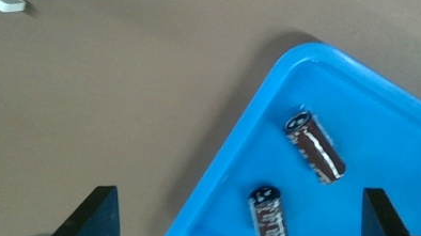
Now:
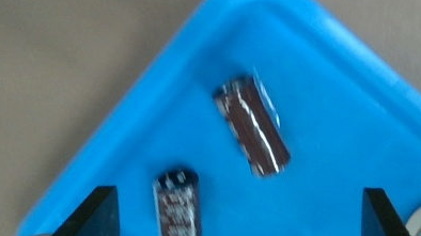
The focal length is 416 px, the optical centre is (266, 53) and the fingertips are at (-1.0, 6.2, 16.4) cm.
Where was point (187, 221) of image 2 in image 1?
[277, 224]
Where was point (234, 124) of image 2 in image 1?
[303, 150]
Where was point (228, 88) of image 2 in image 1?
[294, 124]
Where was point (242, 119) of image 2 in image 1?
[308, 145]
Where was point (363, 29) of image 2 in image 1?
[383, 65]
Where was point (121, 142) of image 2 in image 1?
[225, 174]
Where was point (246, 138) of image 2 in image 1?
[312, 158]
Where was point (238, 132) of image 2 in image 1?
[306, 155]
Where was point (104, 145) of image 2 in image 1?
[213, 178]
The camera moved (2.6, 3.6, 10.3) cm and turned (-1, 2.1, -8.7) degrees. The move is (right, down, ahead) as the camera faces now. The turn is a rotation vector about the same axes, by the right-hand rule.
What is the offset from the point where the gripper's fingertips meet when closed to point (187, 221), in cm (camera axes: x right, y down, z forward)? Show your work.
Same point in image 1: (277, 224)
Lens distortion: small
With the camera's turn undone = (277, 224) rotated by (1, -2.1, 8.7) degrees = (237, 214)
Shift in x = 237 - 187 = 50 px
Pixels from centre = 237 - 266 = -29 px
Depth = (focal length × move right - pixels from centre × move ahead) / shift = (416 × 2.6 - (-29) × 10.3) / 50 = (1081.6 - (-298.7)) / 50 = 1380.3 / 50 = 27.6 cm
Right of the camera = (x - centre x) × depth / focal length = (187 - 266) × 27.6 / 416 = -5.2 cm
Down from the camera = (y - centre y) × depth / focal length = (221 - 53) × 27.6 / 416 = 11.1 cm
From the fingertips = (right, down, depth) - fingertips = (-5.2, 11.1, 27.6) - (-1.0, 6.2, 16.4) = (-4.2, 4.9, 11.2) cm
If I closed now, would that point be between the fingertips? no
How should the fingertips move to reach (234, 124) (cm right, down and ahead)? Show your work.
Same point in image 1: (303, 150)
Lens distortion: small
With the camera's turn undone = (303, 150) rotated by (1, -2.1, 8.7) degrees = (273, 146)
Shift in x = 273 - 234 = 39 px
Pixels from centre = 273 - 266 = 7 px
Depth = (focal length × move right - pixels from centre × move ahead) / shift = (416 × 2.6 - 7 × 10.3) / 39 = (1081.6 - 72.1) / 39 = 1009.5 / 39 = 25.9 cm
Right of the camera = (x - centre x) × depth / focal length = (234 - 266) × 25.9 / 416 = -2.0 cm
Down from the camera = (y - centre y) × depth / focal length = (124 - 53) × 25.9 / 416 = 4.4 cm
From the fingertips = (right, down, depth) - fingertips = (-2.0, 4.4, 25.9) - (-1.0, 6.2, 16.4) = (-1.0, -1.8, 9.5) cm
If I closed now, would that point be between the fingertips? no
